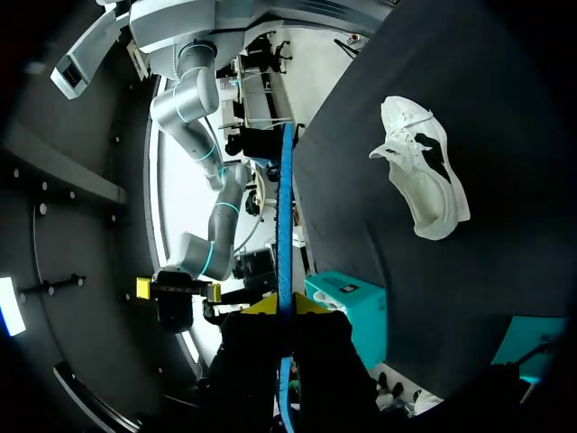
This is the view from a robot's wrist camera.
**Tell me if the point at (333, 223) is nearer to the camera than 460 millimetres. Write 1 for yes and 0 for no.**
0

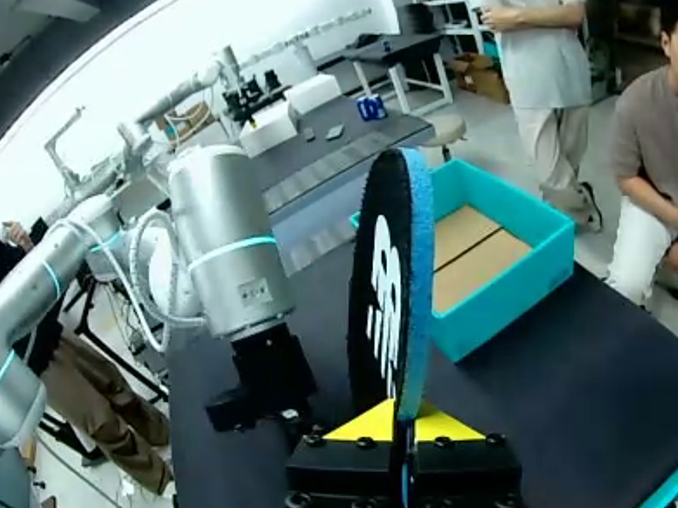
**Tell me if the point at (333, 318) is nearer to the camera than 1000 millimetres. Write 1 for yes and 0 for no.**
1

